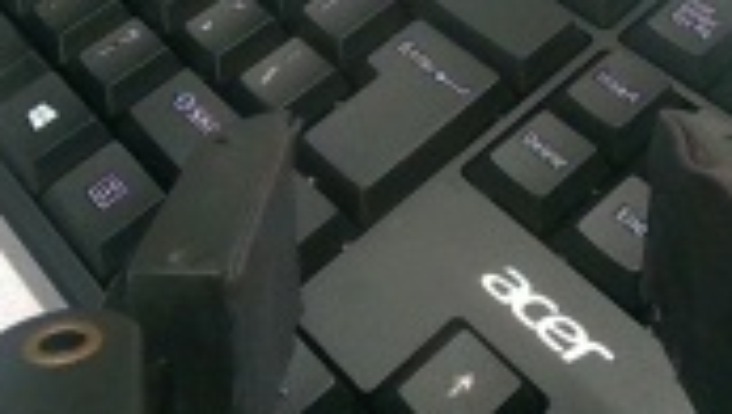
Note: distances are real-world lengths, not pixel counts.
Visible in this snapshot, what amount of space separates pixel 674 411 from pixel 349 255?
0.180 feet

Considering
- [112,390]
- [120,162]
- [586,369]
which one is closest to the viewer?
[112,390]

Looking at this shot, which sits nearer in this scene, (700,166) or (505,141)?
(700,166)

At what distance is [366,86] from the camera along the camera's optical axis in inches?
6.48

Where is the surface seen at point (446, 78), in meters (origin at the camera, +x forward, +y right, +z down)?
(0.164, 0.015, -0.023)

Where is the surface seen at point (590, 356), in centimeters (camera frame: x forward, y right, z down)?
(13.8, 3.3, 2.2)

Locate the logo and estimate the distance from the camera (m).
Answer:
(547, 314), 0.142 m

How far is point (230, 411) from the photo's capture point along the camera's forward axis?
77 millimetres

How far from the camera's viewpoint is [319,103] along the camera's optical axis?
0.547ft

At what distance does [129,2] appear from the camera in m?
0.190

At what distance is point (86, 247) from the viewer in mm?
156

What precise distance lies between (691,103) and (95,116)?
0.107m

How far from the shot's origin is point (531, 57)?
16.3cm

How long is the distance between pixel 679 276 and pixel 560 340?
0.050m

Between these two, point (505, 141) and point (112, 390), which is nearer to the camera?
point (112, 390)

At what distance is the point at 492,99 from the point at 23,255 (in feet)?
0.307

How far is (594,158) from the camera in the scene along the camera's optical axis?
0.496 feet

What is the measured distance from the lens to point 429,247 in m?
0.151
